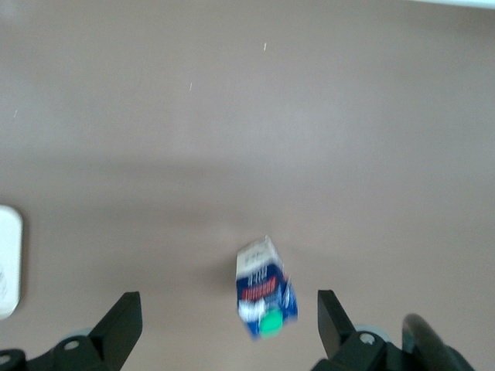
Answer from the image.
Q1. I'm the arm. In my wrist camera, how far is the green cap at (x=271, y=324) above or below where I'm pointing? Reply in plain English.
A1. The up/down move of the end effector in its own frame that lines it up with the green cap at (x=271, y=324) is 15.6 cm down.

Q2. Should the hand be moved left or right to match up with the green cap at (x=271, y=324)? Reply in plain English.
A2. Relative to the gripper, the green cap at (x=271, y=324) is on the right.

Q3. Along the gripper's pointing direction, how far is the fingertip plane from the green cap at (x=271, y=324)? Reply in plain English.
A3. Looking down the gripper's axis, the fingertips are behind the green cap at (x=271, y=324) by 22.7 cm.

